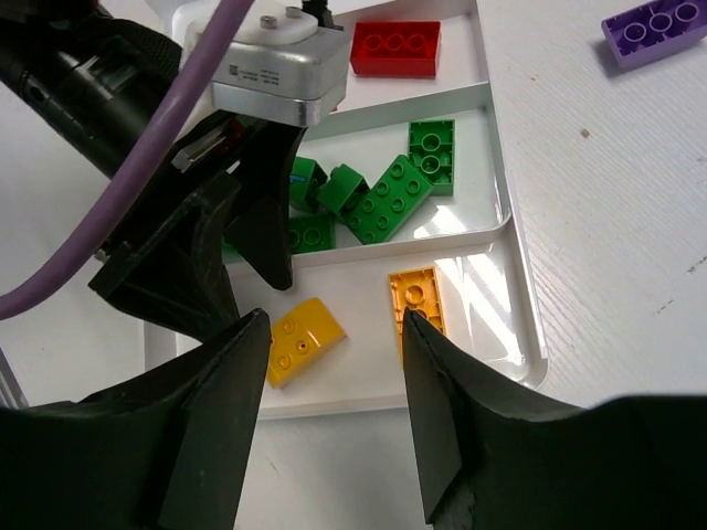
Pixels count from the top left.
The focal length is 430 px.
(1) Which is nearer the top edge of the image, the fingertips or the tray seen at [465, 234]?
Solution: the tray seen at [465, 234]
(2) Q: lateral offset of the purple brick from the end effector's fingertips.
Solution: 0.202 metres right
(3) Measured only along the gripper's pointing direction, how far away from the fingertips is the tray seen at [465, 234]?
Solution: 0.111 metres
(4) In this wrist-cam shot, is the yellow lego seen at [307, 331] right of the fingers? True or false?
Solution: false
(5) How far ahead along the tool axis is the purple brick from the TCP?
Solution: 0.218 metres
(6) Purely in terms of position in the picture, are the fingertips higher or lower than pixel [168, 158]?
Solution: lower
